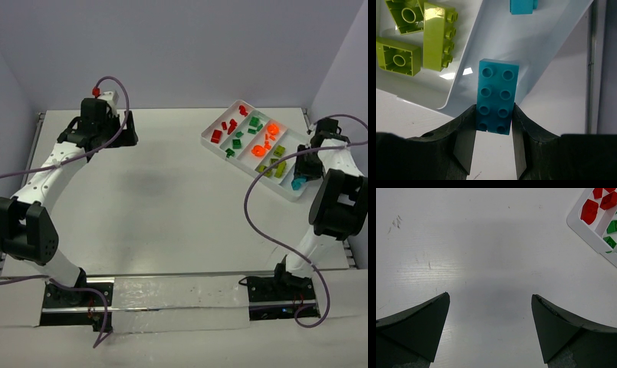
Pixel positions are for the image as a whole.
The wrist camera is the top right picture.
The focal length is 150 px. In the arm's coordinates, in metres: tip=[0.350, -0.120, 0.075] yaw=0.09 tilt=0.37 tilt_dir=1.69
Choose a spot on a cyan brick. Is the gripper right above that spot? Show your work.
Cyan brick: at (496, 93)
Spot straight below the gripper: (494, 107)
Gap right in the picture ~ 0.003 m
Gap up in the picture ~ 0.027 m
Picture right, in the arm's axes = (cos(yaw), sin(yaw)) = (cos(0.09), sin(0.09)) = (0.996, 0.090)
Picture up, in the arm's axes = (-sin(yaw), cos(yaw)) = (-0.090, 0.996)
Move = gap right * picture right + gap up * picture up = 0.003 * (0.996, 0.090) + 0.027 * (-0.090, 0.996) = (0.001, 0.027) m
New position = tip + move = (0.350, -0.120) + (0.001, 0.027) = (0.351, -0.093) m
Length of the move = sqrt(0.001**2 + 0.027**2) = 0.027 m
Lined up (within 0.02 m)? 0.027 >= 0.02, so no
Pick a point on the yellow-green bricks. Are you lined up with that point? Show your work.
Yellow-green bricks: at (438, 35)
Spot straight below the gripper: (494, 107)
Gap right in the picture ~ -0.053 m
Gap up in the picture ~ 0.066 m
Picture right, in the arm's axes = (cos(yaw), sin(yaw)) = (cos(0.09), sin(0.09)) = (0.996, 0.090)
Picture up, in the arm's axes = (-sin(yaw), cos(yaw)) = (-0.090, 0.996)
Move = gap right * picture right + gap up * picture up = -0.053 * (0.996, 0.090) + 0.066 * (-0.090, 0.996) = (-0.059, 0.061) m
New position = tip + move = (0.350, -0.120) + (-0.059, 0.061) = (0.291, -0.059) m
Length of the move = sqrt((-0.059)**2 + 0.061**2) = 0.085 m
Lined up (within 0.02 m)? 0.085 >= 0.02, so no
